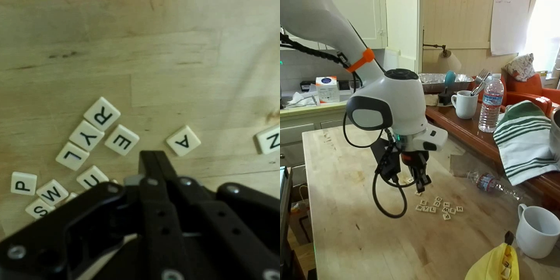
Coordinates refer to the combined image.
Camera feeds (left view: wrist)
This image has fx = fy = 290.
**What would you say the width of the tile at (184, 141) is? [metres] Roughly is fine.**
0.02 metres.

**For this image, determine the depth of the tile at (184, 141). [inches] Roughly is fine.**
8 inches.

